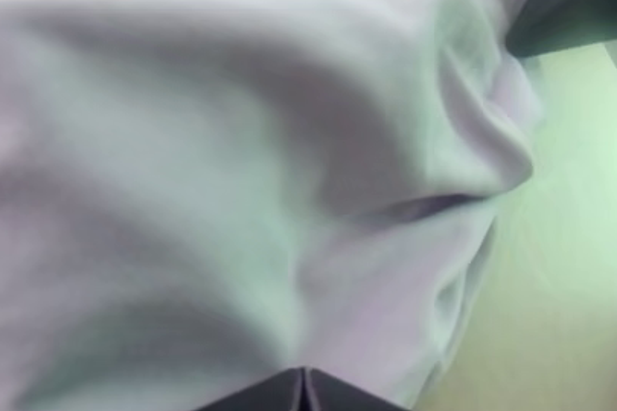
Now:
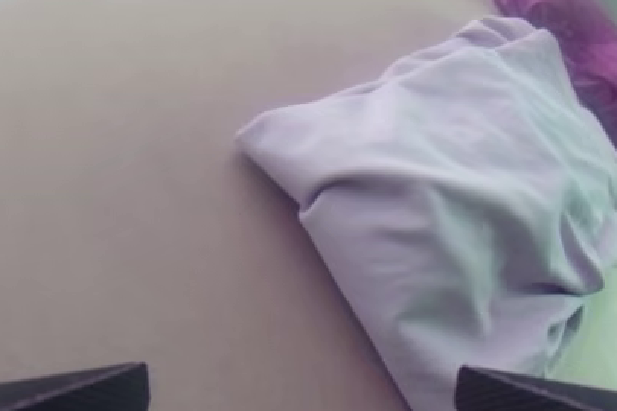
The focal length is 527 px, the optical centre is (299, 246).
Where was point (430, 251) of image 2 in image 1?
[51, 215]
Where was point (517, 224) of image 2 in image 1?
[333, 81]
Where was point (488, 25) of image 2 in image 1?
out of view
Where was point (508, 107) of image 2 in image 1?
out of view
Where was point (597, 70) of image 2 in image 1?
out of view
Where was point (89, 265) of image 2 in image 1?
out of view
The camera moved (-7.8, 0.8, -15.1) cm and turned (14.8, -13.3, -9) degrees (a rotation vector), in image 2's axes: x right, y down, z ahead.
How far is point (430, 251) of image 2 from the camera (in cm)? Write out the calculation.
In image 1: (51, 215)
Lens distortion: too large to triangulate
Estimated depth: about 22.8 cm
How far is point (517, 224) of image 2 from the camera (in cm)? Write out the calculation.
In image 1: (333, 81)
Lens distortion: too large to triangulate
Estimated depth: about 25.0 cm
